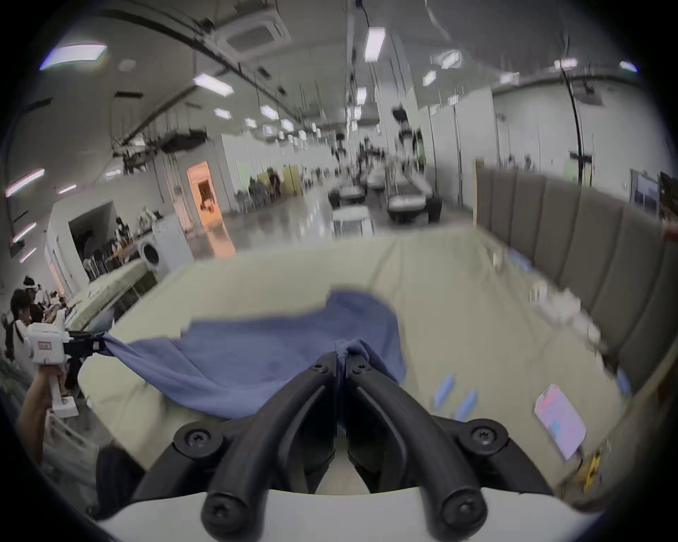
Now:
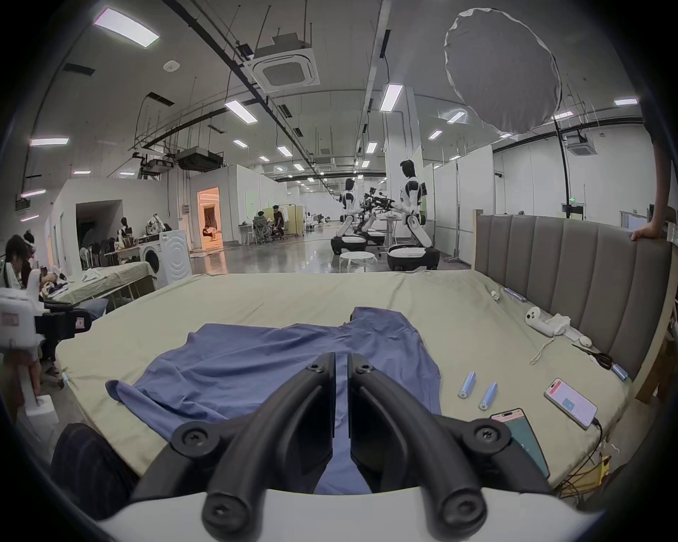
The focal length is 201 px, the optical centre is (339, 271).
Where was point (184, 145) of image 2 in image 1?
[164, 130]
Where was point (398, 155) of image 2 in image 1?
[390, 102]
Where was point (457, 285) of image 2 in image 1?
[454, 249]
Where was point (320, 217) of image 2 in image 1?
[318, 171]
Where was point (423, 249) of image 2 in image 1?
[423, 199]
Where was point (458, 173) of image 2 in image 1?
[456, 118]
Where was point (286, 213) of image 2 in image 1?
[281, 174]
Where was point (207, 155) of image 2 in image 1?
[189, 133]
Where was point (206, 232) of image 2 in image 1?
[204, 206]
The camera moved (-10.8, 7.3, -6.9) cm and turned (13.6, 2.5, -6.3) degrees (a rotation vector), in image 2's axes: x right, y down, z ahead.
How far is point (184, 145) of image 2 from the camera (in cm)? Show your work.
In image 1: (164, 130)
Lens distortion: too large to triangulate
Estimated depth ~ 510.3 cm
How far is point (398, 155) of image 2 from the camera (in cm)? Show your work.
In image 1: (390, 102)
Lens distortion: too large to triangulate
Estimated depth ~ 546.7 cm
